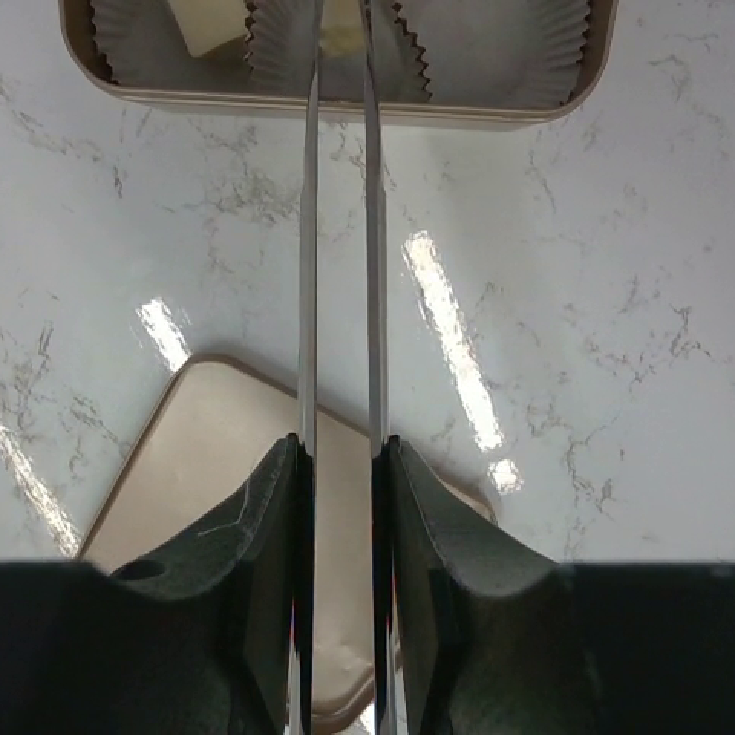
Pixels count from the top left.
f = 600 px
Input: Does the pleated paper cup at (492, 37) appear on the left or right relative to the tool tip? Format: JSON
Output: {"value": "right"}
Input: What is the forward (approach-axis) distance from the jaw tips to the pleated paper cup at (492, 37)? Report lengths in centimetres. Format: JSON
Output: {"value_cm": 17.8}
